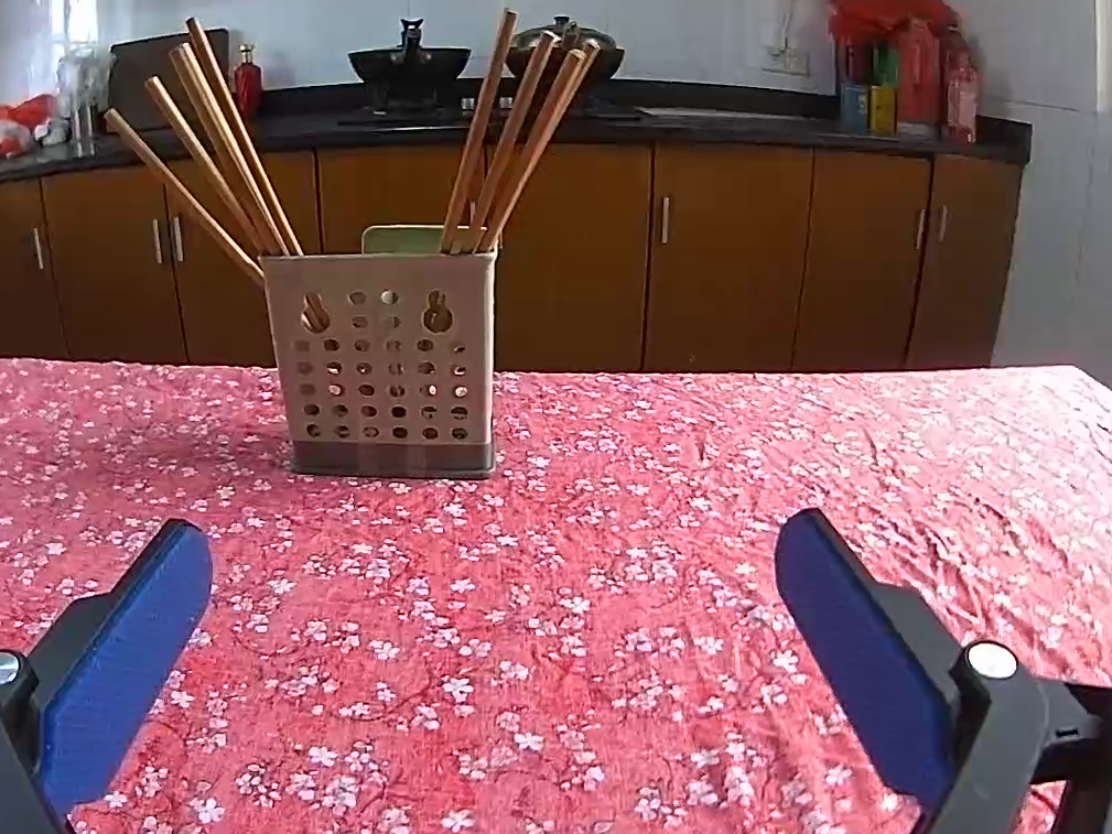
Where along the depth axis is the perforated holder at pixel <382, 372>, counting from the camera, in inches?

15.4

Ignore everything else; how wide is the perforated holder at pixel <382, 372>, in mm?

127

